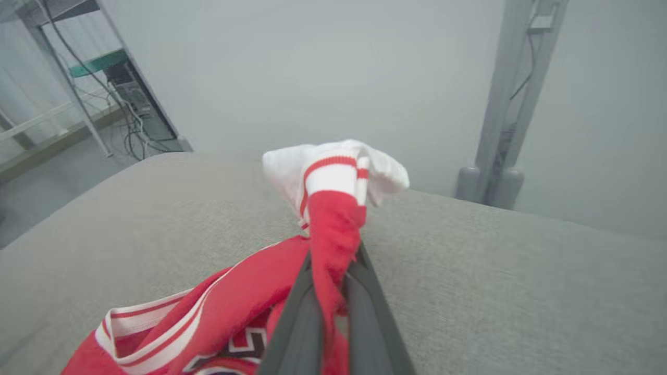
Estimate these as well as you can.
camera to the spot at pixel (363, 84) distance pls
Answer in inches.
20.6in
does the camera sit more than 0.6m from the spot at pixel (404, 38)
No
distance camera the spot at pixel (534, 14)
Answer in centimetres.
33.3cm
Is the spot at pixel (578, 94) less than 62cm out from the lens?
Yes
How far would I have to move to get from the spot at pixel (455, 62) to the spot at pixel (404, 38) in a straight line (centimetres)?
9.5cm
